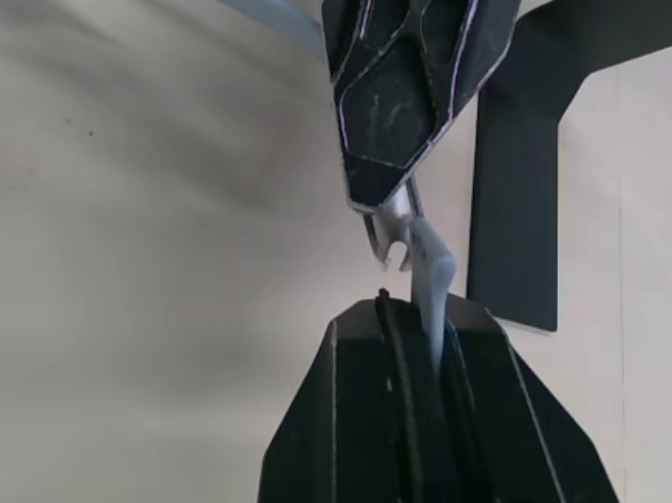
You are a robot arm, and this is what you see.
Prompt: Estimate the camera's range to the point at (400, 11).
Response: Roughly 8.1 cm.

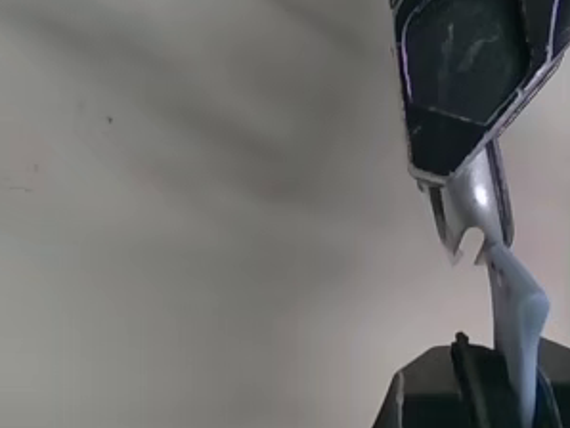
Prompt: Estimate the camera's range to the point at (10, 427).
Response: Roughly 12.7 cm.

